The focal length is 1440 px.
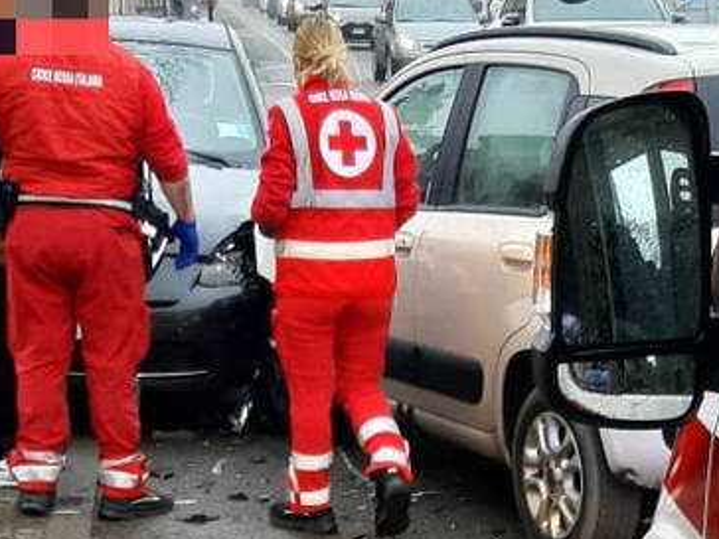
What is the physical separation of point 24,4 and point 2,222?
0.75 metres

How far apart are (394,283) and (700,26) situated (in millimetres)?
1563

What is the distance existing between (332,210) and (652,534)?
8.86 ft

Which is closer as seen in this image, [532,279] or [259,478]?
[532,279]

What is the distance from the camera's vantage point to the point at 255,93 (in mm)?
7697

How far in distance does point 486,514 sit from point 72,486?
158 centimetres

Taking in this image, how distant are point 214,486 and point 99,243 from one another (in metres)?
1.35

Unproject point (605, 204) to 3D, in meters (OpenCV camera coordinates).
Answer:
(0.32, -0.08, 1.84)

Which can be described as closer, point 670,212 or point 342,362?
point 670,212

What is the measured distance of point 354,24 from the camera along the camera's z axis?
38.5 metres

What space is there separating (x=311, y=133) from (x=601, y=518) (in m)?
1.58

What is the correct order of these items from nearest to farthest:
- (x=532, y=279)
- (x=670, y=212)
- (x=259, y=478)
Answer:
(x=670, y=212) < (x=532, y=279) < (x=259, y=478)

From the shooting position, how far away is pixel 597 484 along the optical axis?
4525 millimetres

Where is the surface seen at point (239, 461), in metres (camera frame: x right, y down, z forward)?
(-0.50, 0.80, 6.10)

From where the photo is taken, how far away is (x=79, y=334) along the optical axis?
559cm

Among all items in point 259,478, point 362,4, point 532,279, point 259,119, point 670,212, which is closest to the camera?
point 670,212

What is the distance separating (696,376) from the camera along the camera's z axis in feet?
6.03

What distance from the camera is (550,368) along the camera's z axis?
1.85 metres

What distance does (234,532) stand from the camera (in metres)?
5.25

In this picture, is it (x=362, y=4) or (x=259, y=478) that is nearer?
(x=259, y=478)

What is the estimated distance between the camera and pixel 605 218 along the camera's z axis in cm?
185

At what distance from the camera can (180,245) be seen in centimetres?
544

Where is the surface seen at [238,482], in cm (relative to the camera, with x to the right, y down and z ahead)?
(-48, 85, 582)
